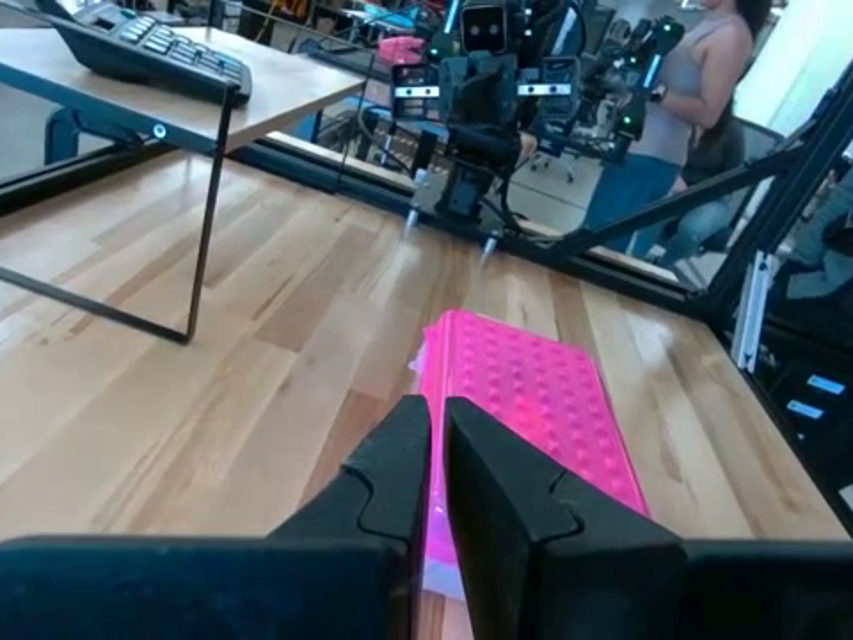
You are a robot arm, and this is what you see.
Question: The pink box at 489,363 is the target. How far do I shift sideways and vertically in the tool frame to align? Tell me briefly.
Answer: It's 5.2 cm right and 9.7 cm down.

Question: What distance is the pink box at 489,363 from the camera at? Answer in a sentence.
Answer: The pink box at 489,363 has a depth from the camera of 37.8 cm.

